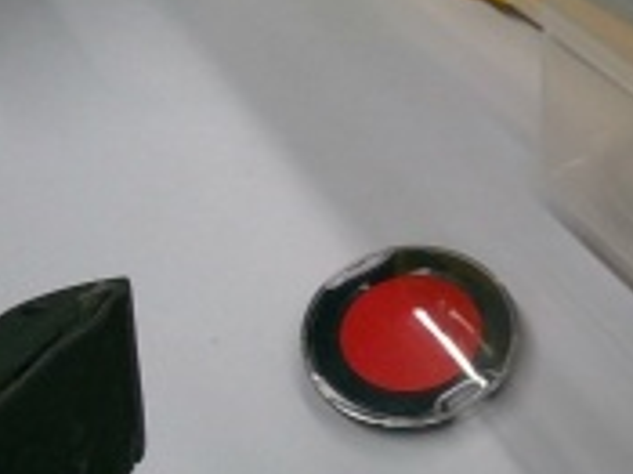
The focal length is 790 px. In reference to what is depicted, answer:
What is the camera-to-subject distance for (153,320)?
249 millimetres

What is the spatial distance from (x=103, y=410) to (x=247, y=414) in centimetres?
14.0

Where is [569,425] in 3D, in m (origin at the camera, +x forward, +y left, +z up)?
(0.201, -0.067, -0.050)

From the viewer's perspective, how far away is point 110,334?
86 millimetres

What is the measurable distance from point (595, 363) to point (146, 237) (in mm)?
152

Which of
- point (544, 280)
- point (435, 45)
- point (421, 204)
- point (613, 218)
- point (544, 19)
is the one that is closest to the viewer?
point (544, 19)

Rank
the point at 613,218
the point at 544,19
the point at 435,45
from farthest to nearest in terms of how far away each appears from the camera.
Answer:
the point at 435,45, the point at 613,218, the point at 544,19

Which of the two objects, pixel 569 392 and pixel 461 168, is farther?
pixel 461 168

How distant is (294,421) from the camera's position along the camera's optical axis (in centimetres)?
21.7

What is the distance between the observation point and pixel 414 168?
0.278 meters

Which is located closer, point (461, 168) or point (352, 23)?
point (461, 168)

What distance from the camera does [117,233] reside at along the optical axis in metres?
0.278

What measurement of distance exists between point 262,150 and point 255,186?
0.76 inches

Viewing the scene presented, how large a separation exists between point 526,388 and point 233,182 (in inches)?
5.14

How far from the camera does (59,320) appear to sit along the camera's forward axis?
0.082 m

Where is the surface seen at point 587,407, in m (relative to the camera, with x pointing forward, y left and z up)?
(0.203, -0.073, -0.046)

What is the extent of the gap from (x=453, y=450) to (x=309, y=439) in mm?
39

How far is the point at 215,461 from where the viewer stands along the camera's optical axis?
21.3 centimetres

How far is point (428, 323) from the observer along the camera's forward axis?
0.224 meters

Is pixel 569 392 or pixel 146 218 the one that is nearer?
pixel 569 392

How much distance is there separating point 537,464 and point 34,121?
237 mm

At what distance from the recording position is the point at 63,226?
285 mm

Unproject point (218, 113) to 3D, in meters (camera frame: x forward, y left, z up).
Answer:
(0.316, 0.036, 0.048)
